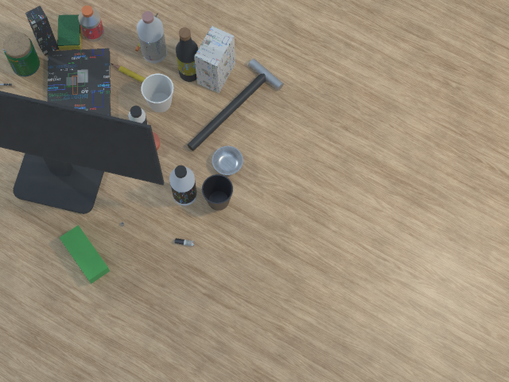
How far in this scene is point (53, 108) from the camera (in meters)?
2.345

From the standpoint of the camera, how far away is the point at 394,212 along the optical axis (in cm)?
279.6

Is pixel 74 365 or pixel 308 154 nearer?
pixel 74 365

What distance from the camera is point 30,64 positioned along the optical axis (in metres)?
2.872

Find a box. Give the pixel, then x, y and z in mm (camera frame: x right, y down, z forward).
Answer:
(215, 59), at (-103, -343, 2757)

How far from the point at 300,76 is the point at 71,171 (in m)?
0.678

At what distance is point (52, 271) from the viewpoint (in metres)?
2.741

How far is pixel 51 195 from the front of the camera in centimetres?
280.0

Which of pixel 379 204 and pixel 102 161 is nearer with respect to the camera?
pixel 102 161

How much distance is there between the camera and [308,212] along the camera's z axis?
279.5 cm

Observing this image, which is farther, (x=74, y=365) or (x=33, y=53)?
(x=33, y=53)

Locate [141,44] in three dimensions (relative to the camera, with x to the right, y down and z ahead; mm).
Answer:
(-307, -395, 2868)

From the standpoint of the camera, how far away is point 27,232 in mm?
2776

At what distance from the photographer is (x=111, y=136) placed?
2.421m

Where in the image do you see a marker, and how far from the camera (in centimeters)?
(129, 72), 291.3 centimeters

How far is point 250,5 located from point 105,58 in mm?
438

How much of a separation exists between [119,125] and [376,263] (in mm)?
809

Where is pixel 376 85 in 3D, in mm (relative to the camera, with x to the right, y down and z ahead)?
(336, -290, 2918)

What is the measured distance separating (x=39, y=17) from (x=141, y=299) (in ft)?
2.584
